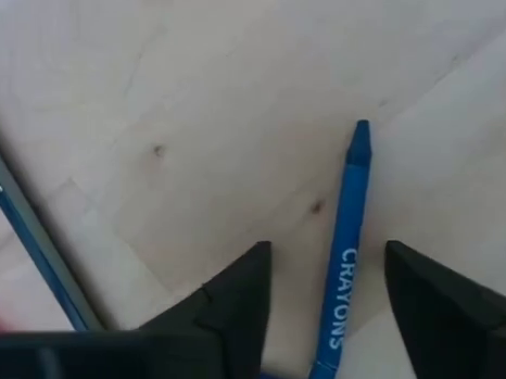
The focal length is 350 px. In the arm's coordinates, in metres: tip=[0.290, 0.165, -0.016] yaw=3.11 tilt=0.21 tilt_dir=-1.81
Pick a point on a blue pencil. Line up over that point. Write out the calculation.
Blue pencil: pixel (13, 218)
Spot straight below the gripper: (330, 259)
Gap right in the image ≈ -0.089 m
Gap up in the image ≈ 0.016 m
Image right, in the arm's axes = (cos(yaw), sin(yaw)) = (cos(3.11), sin(3.11)) = (-1.000, 0.032)
Image up, in the arm's axes = (-sin(yaw), cos(yaw)) = (-0.032, -1.000)
Move = gap right * image right + gap up * image up = -0.089 * (-1.000, 0.032) + 0.016 * (-0.032, -1.000) = (0.088, -0.019) m
Target = tip + move = (0.290, 0.165) + (0.088, -0.019) = (0.378, 0.146) m
Length of the move = sqrt(0.088^2 + (-0.019)^2) = 0.090 m
Lined up to begin with (within 0.02 m)? 0.090 >= 0.02, so no
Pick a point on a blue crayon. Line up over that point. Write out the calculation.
Blue crayon: pixel (352, 206)
Spot straight below the gripper: (330, 259)
Gap right in the image ≈ 0.004 m
Gap up in the image ≈ 0.018 m
Image right, in the arm's axes = (cos(yaw), sin(yaw)) = (cos(3.11), sin(3.11)) = (-1.000, 0.032)
Image up, in the arm's axes = (-sin(yaw), cos(yaw)) = (-0.032, -1.000)
Move = gap right * image right + gap up * image up = 0.004 * (-1.000, 0.032) + 0.018 * (-0.032, -1.000) = (-0.005, -0.018) m
Target = tip + move = (0.290, 0.165) + (-0.005, -0.018) = (0.285, 0.147) m
Length of the move = sqrt((-0.005)^2 + (-0.018)^2) = 0.019 m
Lined up to begin with (within 0.02 m)? 0.019 < 0.02, so yes
